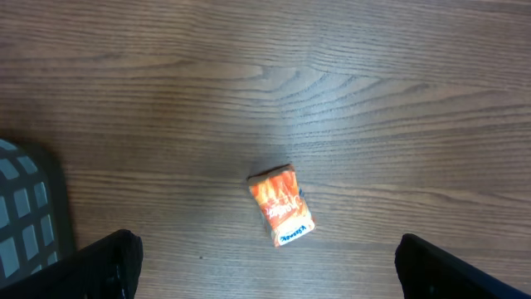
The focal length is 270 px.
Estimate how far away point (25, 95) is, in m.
0.275
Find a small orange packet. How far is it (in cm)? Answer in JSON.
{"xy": [274, 186], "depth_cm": 27.5}
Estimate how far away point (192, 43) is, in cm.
27.9
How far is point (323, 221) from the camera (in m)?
0.317
